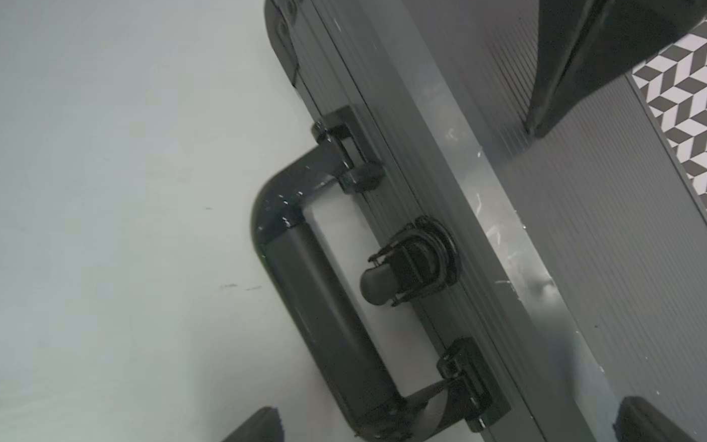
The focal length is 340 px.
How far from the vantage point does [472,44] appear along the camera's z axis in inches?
5.82

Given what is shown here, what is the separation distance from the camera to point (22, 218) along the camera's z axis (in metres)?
0.159

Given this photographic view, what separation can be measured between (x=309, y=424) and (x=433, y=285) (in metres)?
0.094

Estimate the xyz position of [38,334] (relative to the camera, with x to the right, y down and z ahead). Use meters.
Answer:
(-0.114, 0.039, 0.148)

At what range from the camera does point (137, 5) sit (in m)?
0.212

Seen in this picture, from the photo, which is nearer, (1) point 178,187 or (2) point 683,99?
(1) point 178,187

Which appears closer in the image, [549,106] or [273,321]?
[549,106]

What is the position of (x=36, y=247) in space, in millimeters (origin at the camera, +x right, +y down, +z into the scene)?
(-122, 10, 157)

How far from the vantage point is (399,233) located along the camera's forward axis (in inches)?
5.37

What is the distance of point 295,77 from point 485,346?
15.9cm

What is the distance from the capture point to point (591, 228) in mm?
148

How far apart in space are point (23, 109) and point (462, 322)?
0.680 ft

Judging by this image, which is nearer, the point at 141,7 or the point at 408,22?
the point at 408,22

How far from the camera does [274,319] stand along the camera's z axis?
0.179 m

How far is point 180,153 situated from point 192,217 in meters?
0.033

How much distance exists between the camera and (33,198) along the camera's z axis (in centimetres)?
16.3

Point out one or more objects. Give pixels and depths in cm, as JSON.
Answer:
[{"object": "handle", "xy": [319, 311], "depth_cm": 15.8}, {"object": "dark ribbed case", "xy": [601, 253], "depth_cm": 14.7}]

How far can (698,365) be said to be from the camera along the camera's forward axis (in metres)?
0.156
